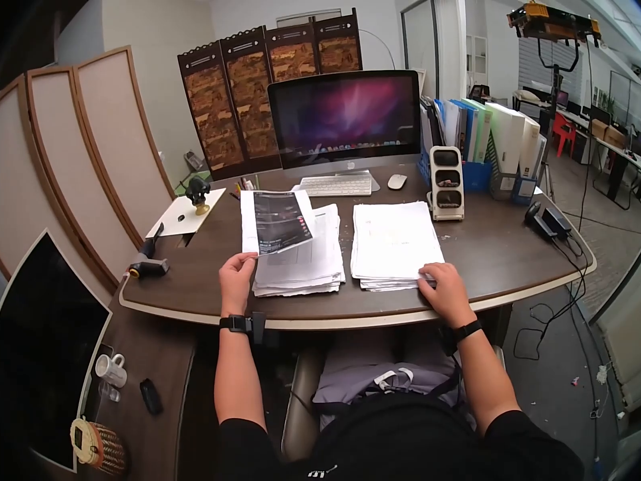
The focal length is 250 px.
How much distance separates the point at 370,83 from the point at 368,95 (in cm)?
4.7

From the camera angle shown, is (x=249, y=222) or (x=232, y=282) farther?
(x=249, y=222)

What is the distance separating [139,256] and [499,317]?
1.406 meters

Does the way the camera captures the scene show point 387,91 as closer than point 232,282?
No

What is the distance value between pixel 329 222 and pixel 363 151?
0.762 m

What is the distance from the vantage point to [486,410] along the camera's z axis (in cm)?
29.2

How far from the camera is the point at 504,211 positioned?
722 millimetres

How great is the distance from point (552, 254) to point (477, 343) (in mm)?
449

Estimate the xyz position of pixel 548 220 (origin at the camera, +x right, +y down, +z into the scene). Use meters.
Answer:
(0.770, -0.062, 0.571)

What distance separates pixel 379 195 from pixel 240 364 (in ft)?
2.265

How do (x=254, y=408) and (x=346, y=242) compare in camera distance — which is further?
(x=346, y=242)

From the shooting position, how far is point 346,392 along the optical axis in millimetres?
509

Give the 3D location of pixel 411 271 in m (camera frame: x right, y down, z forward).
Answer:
(0.218, 0.076, 0.564)

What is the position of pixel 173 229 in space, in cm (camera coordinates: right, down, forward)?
(-62.2, -4.3, 91.3)

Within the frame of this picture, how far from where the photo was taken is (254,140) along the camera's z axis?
258.7 cm

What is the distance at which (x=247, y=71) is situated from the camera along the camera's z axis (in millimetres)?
2063

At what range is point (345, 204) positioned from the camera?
83.0 centimetres

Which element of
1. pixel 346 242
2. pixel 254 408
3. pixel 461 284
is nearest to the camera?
pixel 254 408

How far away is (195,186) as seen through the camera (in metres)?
0.886

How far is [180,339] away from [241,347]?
0.368 m

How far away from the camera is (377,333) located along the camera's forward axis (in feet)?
2.465

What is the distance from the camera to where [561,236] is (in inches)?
20.71

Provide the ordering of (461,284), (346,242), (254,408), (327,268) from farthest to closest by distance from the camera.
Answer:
(346,242)
(327,268)
(461,284)
(254,408)
